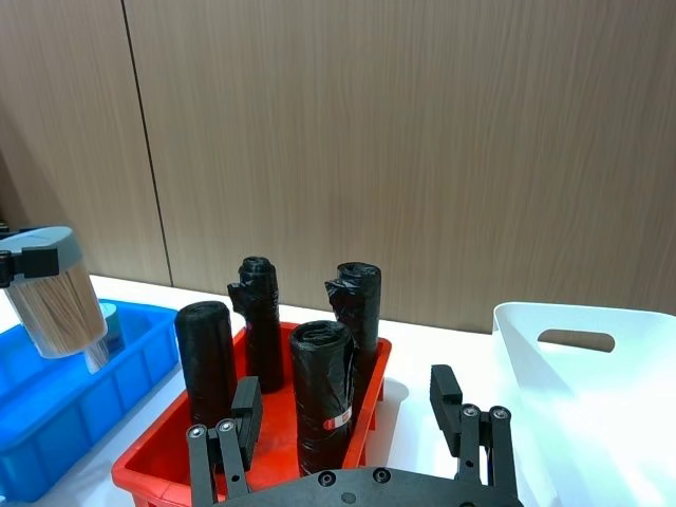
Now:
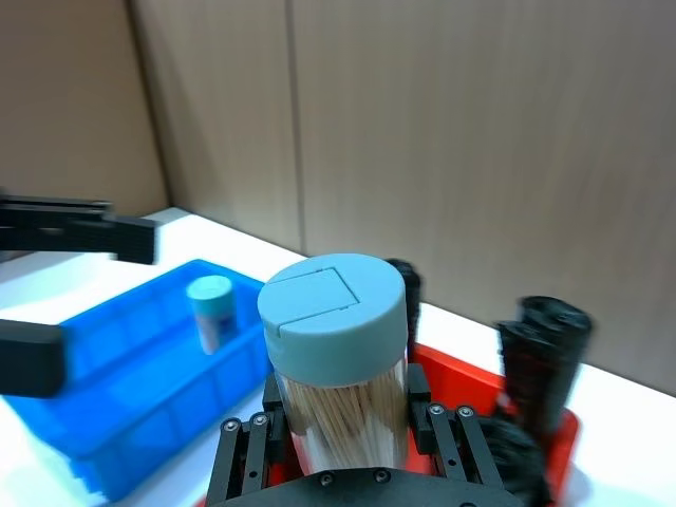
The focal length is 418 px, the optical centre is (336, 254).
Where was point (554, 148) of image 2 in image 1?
[353, 174]
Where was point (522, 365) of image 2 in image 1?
[344, 306]
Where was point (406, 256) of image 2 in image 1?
hidden
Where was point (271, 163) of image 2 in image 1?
[133, 209]
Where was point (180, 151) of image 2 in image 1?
[28, 208]
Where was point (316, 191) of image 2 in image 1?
[179, 229]
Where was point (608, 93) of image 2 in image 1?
[377, 136]
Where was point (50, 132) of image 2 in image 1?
out of view
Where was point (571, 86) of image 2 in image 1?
[355, 132]
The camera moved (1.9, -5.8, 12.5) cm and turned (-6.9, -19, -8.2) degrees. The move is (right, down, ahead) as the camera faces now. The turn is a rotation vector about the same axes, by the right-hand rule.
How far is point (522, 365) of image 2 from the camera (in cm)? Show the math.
In image 1: (344, 306)
Lens distortion: small
Corrected for the turn = (344, 306) rotated by (6.9, 19, 8.2) degrees = (483, 268)
Disparity in y = 268 − 365 = -97 px
Pixels from centre = 268 − 254 = 14 px
Depth = (focal length × move down − pixels from centre × move ahead) ÷ disparity = (418 × (-5.8) − 14 × 12.5) ÷ (-97) = (-2424.4 − 175) ÷ (-97) = -2599.4 ÷ (-97) = 26.8 cm
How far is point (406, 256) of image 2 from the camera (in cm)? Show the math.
In image 1: hidden, so can't triangulate
Estimated depth ≈ 55.8 cm
